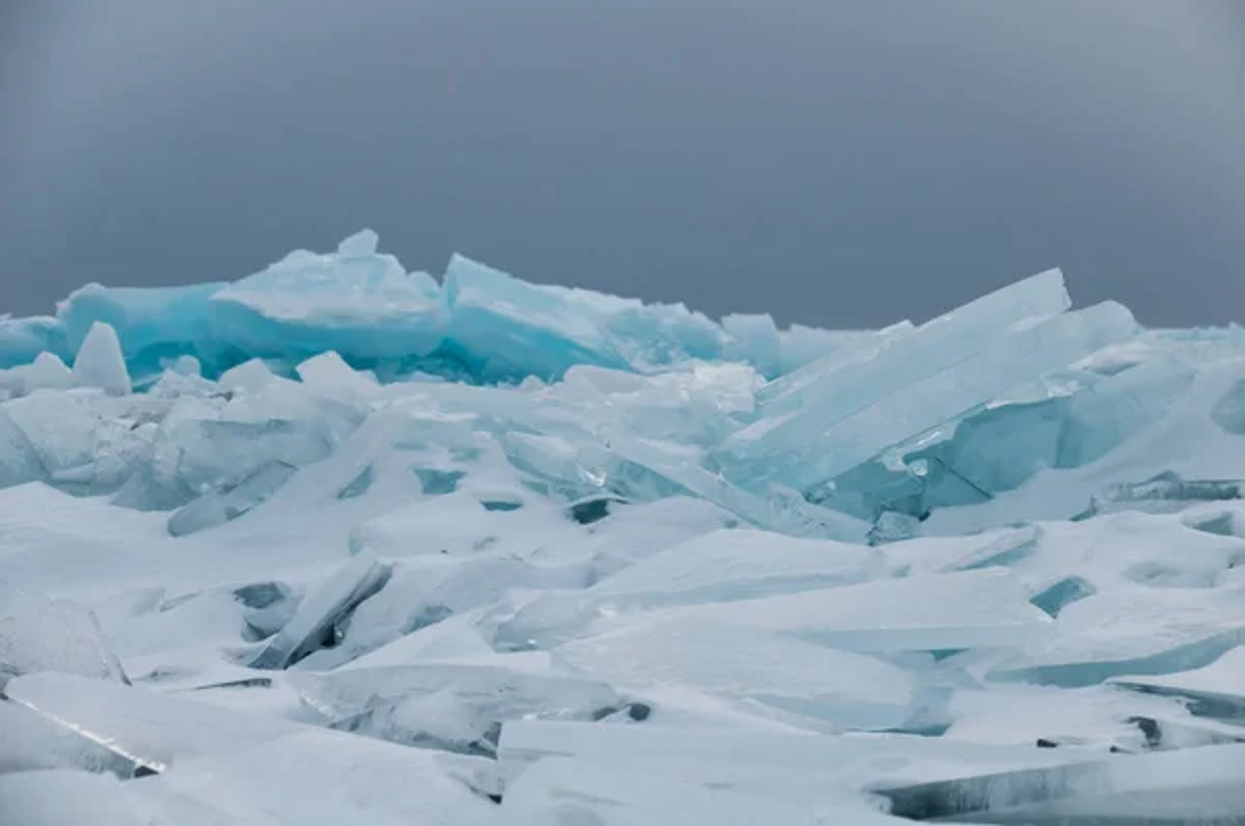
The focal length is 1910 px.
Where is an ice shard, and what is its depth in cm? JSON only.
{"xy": [891, 615], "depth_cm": 470.8}
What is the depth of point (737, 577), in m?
5.323
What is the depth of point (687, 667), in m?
4.460
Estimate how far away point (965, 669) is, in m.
4.737
